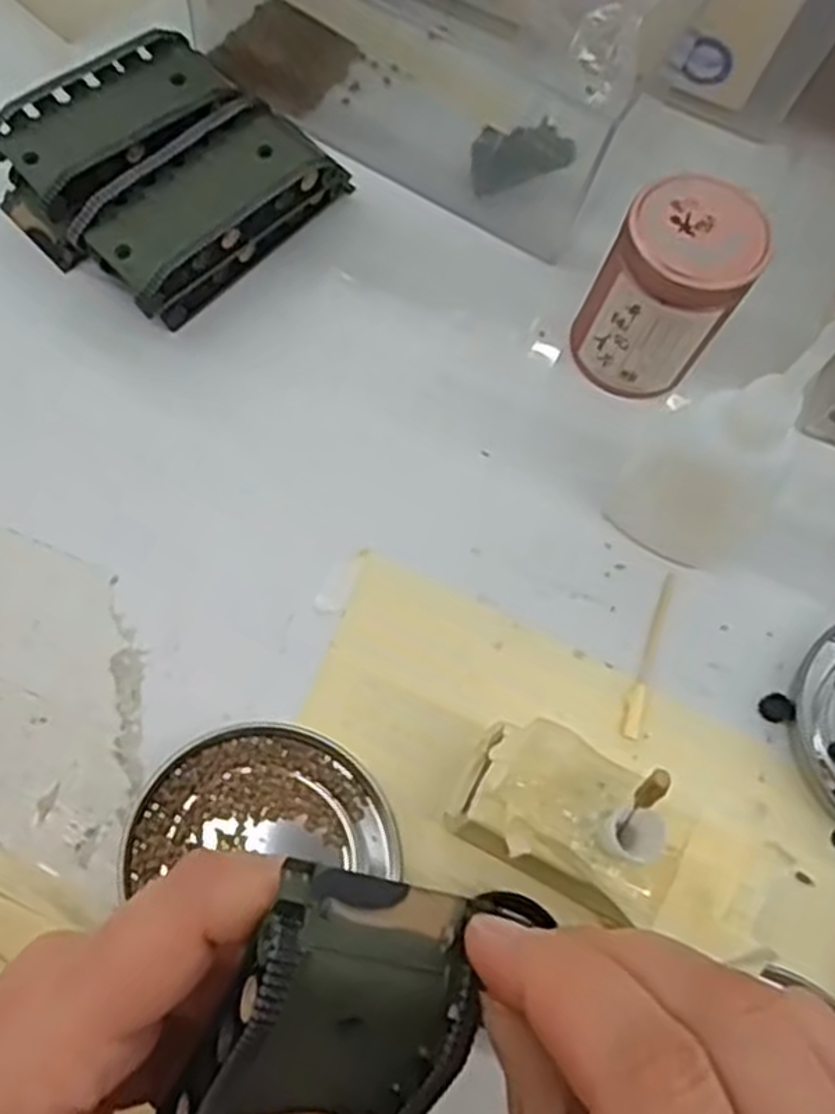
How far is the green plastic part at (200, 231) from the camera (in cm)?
34.7
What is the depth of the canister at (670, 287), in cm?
31.7
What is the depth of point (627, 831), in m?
0.24
